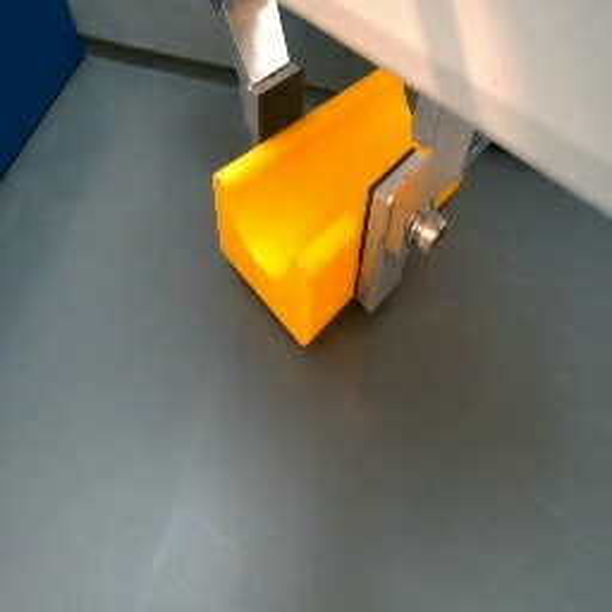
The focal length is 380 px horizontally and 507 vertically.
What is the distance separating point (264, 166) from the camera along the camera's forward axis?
133 millimetres

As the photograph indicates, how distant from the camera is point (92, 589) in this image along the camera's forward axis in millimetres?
96

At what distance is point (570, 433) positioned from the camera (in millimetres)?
122

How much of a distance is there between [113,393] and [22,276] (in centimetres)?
6.0

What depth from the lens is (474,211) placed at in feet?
0.57

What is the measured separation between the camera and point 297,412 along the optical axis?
12.2cm

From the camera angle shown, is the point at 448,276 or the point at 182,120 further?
the point at 182,120

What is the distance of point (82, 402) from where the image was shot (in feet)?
0.40

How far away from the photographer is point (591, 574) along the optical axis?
0.337 feet

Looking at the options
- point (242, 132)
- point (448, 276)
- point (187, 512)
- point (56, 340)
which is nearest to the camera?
point (187, 512)

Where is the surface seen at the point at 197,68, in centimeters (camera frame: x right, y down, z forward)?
(-6.0, -10.6, 21.8)

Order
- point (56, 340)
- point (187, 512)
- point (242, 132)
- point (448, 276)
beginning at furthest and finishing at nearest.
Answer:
point (242, 132), point (448, 276), point (56, 340), point (187, 512)

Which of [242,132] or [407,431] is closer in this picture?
[407,431]

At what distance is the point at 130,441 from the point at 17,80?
15.3 cm

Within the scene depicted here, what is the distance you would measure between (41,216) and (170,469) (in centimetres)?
11.0

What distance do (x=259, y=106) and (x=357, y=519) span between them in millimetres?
106

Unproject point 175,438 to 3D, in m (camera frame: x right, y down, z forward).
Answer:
(-0.038, 0.030, 0.117)

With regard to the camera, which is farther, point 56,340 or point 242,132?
point 242,132

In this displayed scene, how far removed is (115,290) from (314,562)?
0.10 metres

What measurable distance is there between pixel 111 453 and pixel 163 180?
99 millimetres

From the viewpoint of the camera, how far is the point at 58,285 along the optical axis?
0.14 meters

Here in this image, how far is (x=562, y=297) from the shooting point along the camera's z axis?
0.492ft

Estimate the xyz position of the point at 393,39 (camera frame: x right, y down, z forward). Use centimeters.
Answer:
(1.9, -4.1, 7.5)
